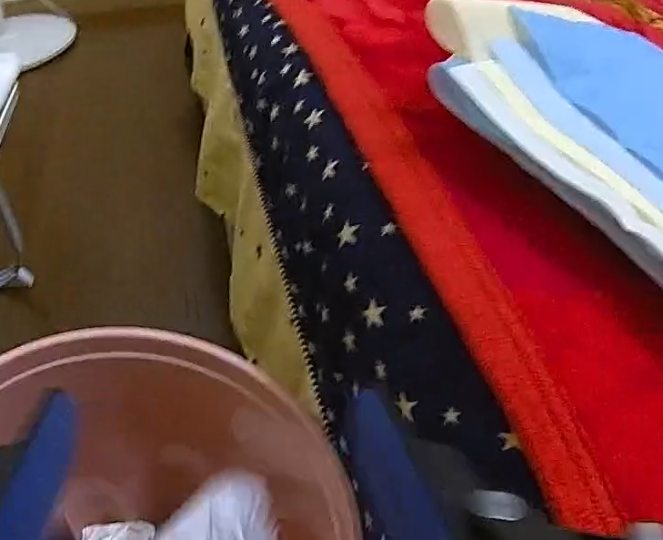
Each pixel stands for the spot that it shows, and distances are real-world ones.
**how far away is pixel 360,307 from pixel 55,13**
61.0 in

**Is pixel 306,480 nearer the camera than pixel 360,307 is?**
No

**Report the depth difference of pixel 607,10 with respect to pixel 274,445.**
4.7 in

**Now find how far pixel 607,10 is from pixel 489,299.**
15.7 in

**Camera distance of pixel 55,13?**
52.5 in

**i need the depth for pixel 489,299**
7.1 in

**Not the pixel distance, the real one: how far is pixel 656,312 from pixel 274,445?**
8.4 in

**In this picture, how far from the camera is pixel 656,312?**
6.7 in

